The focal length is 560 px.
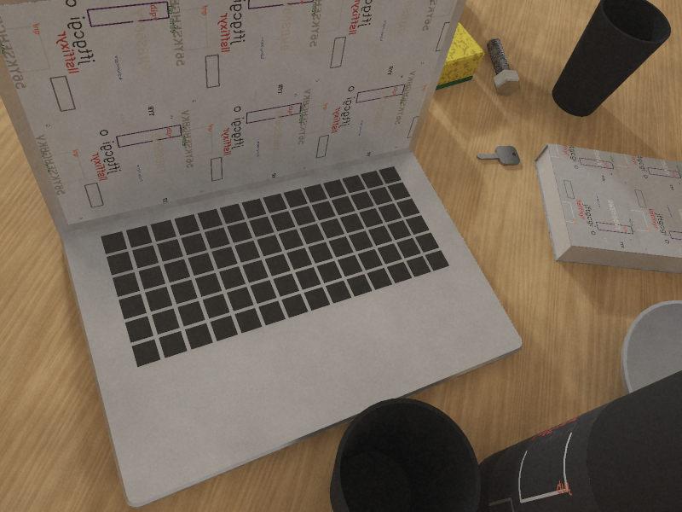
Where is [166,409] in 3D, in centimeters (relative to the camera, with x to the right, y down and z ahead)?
(-11.9, 10.5, 38.5)

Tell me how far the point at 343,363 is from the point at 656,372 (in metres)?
0.277

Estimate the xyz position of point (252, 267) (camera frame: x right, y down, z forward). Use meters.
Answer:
(-0.070, 0.009, 0.449)

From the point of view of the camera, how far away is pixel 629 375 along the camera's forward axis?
0.470 m

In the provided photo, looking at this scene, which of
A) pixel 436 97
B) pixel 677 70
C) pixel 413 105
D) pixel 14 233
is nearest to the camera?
pixel 14 233

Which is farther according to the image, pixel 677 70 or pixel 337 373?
pixel 677 70

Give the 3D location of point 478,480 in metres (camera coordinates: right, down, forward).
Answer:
(0.080, 0.130, 0.327)

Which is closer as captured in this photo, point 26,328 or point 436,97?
point 26,328

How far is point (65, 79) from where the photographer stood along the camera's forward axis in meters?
0.335

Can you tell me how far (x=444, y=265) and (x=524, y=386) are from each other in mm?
118

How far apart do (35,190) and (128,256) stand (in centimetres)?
10.4

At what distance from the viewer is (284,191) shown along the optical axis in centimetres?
49.3

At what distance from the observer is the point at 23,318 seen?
408mm

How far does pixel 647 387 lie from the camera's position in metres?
0.265

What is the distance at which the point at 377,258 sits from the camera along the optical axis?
47.6cm

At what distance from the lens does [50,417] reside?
0.379 metres

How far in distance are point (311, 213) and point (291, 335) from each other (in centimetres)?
11.3

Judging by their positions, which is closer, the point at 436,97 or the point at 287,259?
the point at 287,259

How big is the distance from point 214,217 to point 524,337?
0.281 metres

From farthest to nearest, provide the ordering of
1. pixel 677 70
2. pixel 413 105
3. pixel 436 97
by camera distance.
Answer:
pixel 677 70 > pixel 436 97 > pixel 413 105

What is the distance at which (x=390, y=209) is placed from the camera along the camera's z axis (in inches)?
19.85

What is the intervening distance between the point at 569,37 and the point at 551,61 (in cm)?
5.9

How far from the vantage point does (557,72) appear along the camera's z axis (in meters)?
0.668
